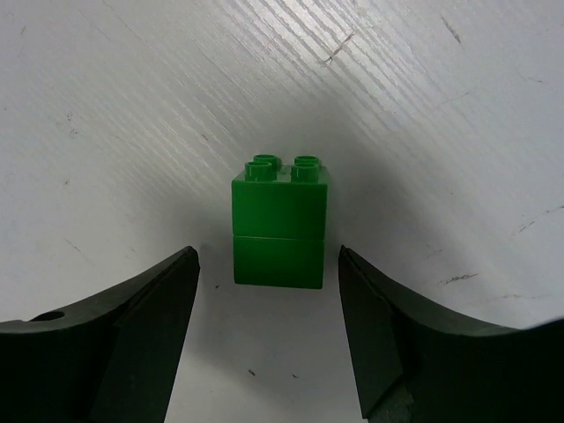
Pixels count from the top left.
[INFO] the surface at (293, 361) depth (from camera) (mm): 174
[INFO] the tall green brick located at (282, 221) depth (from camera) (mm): 116
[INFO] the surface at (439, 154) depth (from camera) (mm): 134
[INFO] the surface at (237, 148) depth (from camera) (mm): 141
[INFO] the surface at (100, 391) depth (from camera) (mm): 70
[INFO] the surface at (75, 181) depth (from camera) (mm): 154
